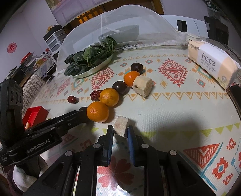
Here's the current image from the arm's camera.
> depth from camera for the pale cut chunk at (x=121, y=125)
It's 115 mm away.
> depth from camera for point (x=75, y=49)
It's 420 mm away.
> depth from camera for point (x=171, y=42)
It's 213 mm away.
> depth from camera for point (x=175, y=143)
It's 96 mm away.
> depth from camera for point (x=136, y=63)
It's 185 mm away.
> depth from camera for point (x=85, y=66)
It's 265 mm away.
